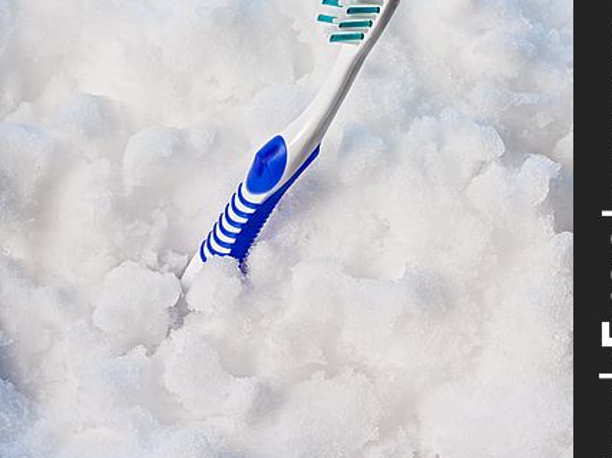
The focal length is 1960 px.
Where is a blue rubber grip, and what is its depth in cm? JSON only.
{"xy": [250, 209], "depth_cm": 61.0}
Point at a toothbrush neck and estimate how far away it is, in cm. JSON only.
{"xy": [324, 103], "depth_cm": 60.6}
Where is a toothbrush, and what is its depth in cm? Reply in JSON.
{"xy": [306, 133], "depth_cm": 60.8}
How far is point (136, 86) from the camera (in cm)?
66.3
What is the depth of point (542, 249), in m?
0.62
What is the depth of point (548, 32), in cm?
69.5
